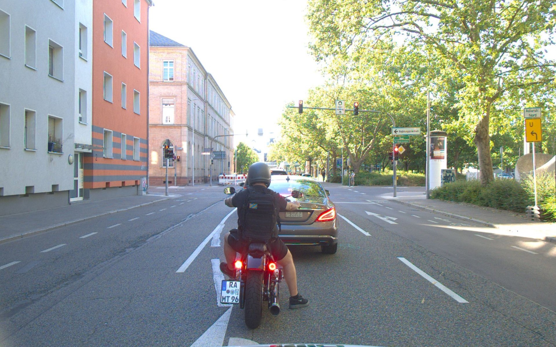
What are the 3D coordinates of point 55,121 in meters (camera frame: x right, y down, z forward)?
(-9.03, -1.89, 18.62)

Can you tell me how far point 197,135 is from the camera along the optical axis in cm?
5490

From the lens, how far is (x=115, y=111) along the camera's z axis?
2477cm

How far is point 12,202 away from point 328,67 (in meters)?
13.8

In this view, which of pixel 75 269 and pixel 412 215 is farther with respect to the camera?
pixel 412 215

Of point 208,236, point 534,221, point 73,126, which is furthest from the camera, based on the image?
point 73,126

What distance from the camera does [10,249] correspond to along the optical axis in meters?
9.71

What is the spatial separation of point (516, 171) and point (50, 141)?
1802 cm

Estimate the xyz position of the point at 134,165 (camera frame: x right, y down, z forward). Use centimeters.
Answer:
(-892, -30, 2822)

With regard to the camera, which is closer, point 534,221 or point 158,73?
point 534,221

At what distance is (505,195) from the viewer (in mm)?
17966

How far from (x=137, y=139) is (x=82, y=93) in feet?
27.4

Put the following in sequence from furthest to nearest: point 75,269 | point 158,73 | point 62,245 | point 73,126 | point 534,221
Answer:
point 158,73, point 73,126, point 534,221, point 62,245, point 75,269

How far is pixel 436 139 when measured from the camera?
32125 mm

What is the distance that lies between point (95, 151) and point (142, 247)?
14012 mm

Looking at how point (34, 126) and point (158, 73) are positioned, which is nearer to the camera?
point (34, 126)

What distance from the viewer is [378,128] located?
63.7m

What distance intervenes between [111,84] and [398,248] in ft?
64.3

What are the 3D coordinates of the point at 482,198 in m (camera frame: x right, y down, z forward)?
(8.65, 1.15, 20.29)

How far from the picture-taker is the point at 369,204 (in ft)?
75.7

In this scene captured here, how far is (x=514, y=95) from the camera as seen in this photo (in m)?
22.6

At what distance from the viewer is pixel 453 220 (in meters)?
16.3

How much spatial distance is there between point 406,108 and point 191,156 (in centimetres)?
2404
